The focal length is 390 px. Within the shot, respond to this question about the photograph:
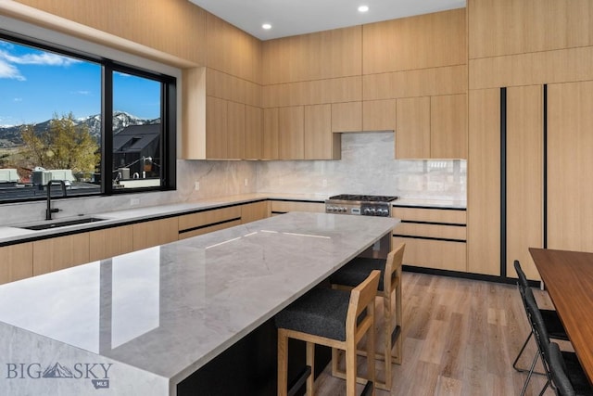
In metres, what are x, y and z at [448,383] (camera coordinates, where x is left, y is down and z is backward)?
(-0.94, 1.14, -2.41)

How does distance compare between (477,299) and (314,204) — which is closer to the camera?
(477,299)

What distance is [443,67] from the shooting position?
15.6ft

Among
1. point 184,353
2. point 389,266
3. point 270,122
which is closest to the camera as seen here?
point 184,353

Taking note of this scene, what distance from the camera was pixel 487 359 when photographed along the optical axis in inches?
106

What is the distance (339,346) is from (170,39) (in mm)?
3734

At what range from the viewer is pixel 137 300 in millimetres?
1416

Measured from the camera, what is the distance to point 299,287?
157cm

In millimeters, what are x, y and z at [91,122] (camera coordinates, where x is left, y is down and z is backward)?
(2086, -763, -3973)

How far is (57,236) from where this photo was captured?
294cm

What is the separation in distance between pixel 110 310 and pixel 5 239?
6.09 ft

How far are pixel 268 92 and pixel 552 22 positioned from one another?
359 centimetres

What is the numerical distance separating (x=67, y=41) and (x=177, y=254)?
106 inches

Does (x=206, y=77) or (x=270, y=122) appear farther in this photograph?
(x=270, y=122)

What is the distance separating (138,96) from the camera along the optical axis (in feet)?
14.9

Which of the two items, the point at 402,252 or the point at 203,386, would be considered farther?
the point at 402,252

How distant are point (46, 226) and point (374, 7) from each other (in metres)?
4.13

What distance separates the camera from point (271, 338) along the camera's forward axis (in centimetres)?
196

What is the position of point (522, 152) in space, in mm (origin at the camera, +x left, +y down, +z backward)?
(-2406, -484, -4168)

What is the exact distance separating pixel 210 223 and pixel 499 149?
3330mm

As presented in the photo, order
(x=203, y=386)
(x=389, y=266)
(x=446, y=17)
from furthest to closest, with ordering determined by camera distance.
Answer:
(x=446, y=17), (x=389, y=266), (x=203, y=386)

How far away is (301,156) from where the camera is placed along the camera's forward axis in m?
5.69

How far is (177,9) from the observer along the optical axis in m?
4.25
